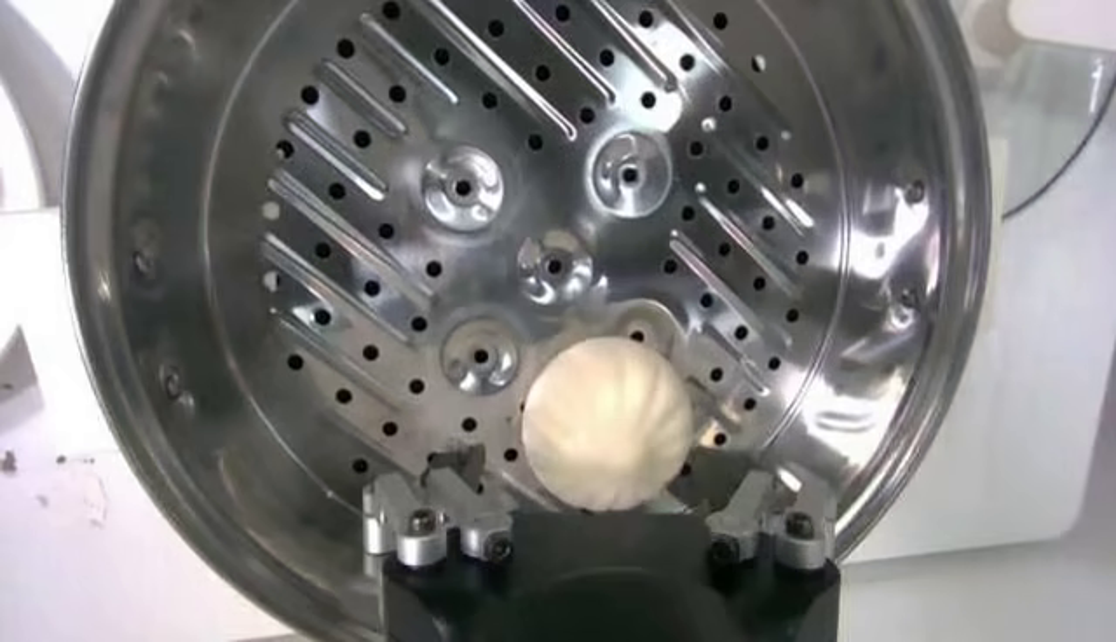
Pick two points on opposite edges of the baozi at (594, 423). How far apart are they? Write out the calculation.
Actual span ≈ 7.3 cm
Edges: (522, 423), (694, 423)
Apparent span = 694 − 522 = 172 px
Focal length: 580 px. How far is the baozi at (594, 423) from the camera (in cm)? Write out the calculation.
Distance = focal length × actual span ÷ apparent span = 580 × 7.3 ÷ 172 = 24.6 cm
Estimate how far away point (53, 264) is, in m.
0.175
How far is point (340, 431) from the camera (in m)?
0.250
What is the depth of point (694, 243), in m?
0.265
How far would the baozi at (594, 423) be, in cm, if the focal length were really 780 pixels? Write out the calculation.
Distance = focal length × actual span ÷ apparent span = 780 × 7.3 ÷ 172 = 33.1 cm
